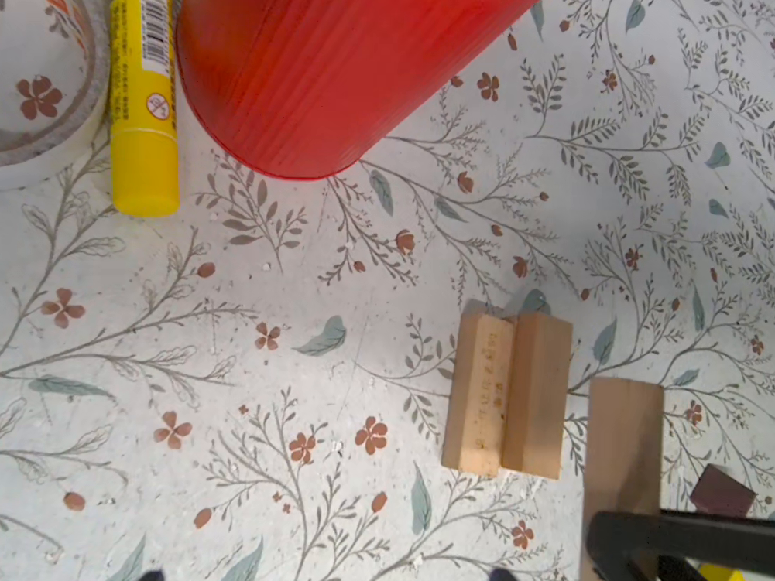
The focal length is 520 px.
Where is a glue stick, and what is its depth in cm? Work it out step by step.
Pixel: (144, 80)
Edges: (111, 82), (173, 80)
Size in the image = √((173 - 111)² + (82 - 80)²) = 62 px
Physical size ≈ 2.3 cm
Depth = focal length · physical size / size in the image = 520 · 2.3 / 62 = 19.3 cm
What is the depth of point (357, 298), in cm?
25.7
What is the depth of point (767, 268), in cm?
40.3
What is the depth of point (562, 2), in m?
0.343
